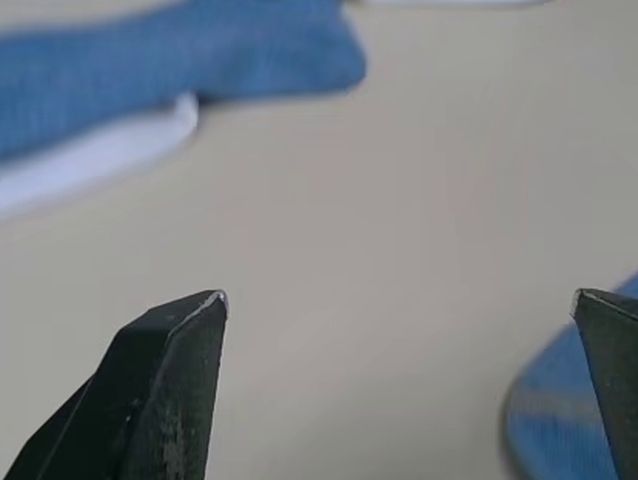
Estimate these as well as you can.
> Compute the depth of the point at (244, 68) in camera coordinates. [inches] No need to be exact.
It's about 10 inches away.
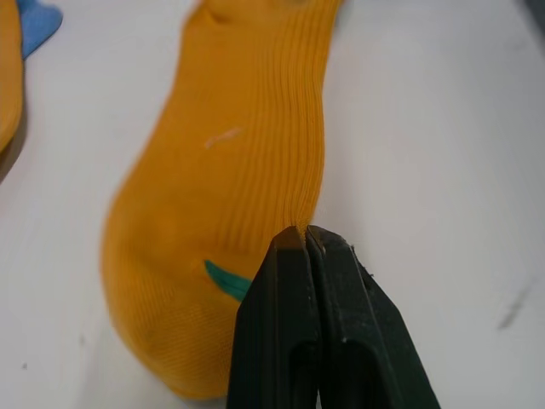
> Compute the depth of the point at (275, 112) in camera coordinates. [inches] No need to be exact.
It's about 5 inches away.
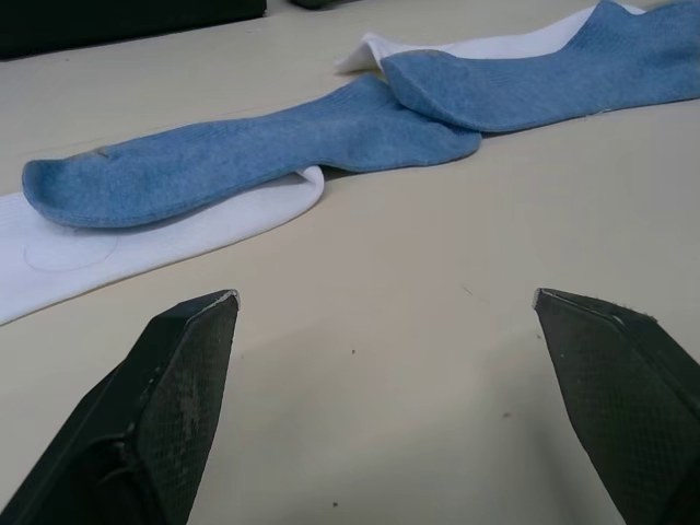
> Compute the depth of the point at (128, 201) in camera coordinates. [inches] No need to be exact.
It's about 7 inches away.
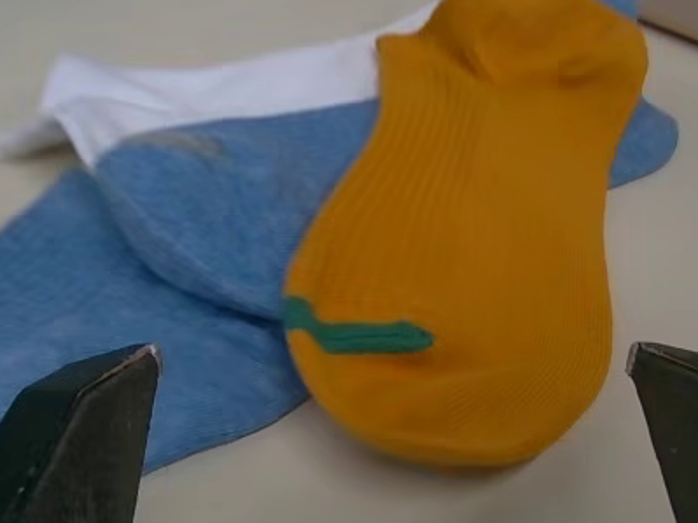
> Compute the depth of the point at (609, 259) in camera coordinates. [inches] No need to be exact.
It's about 8 inches away.
